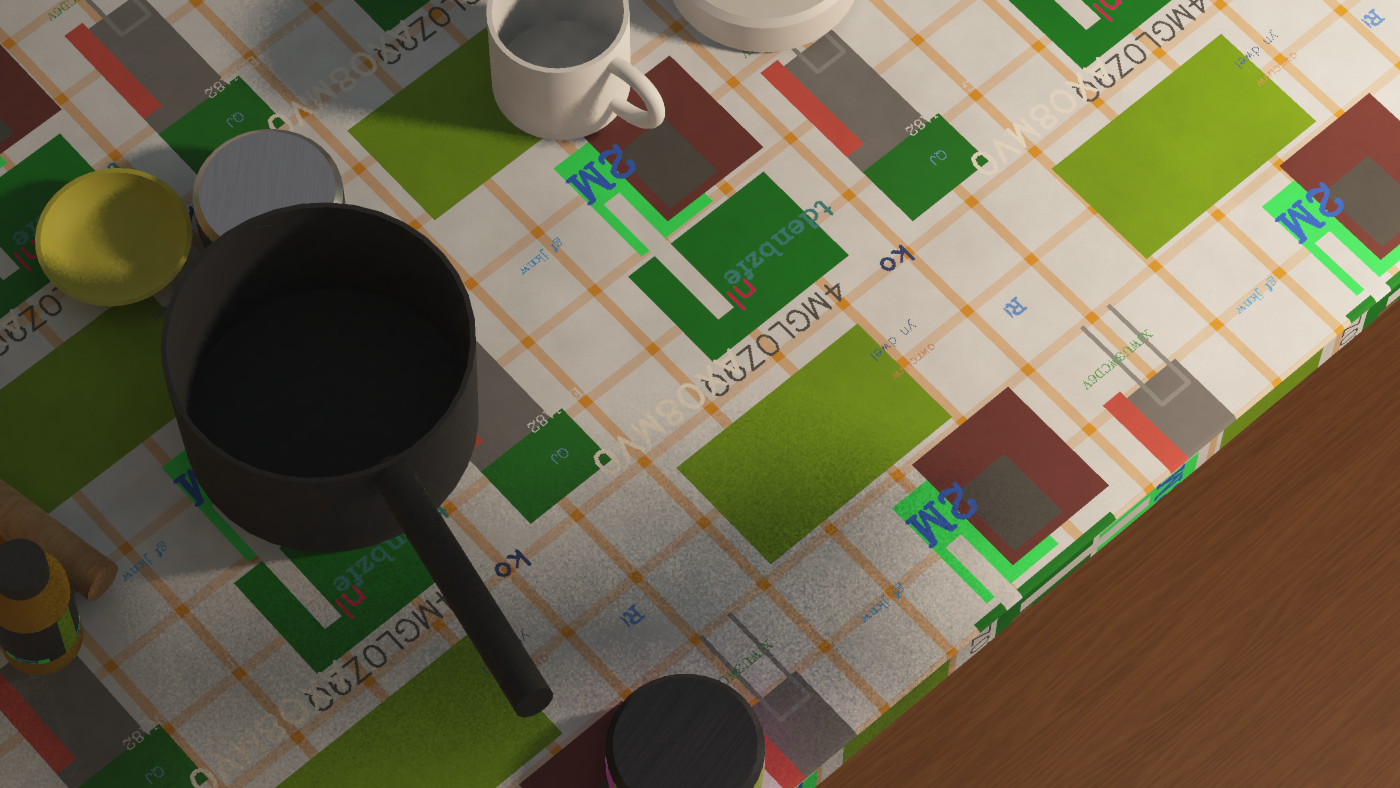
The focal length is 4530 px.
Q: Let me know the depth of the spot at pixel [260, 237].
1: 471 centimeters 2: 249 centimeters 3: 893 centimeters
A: 2: 249 centimeters
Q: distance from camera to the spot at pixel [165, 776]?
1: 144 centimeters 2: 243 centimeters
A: 2: 243 centimeters
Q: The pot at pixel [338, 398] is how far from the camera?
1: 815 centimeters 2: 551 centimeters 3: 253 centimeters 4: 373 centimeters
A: 3: 253 centimeters
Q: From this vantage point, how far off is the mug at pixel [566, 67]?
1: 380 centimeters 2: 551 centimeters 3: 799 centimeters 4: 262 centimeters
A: 4: 262 centimeters
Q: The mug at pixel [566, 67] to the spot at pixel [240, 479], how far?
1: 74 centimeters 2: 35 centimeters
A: 2: 35 centimeters
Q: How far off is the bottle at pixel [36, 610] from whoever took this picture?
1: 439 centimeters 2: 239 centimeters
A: 2: 239 centimeters
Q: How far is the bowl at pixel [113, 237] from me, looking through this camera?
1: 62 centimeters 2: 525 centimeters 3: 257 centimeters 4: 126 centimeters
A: 3: 257 centimeters
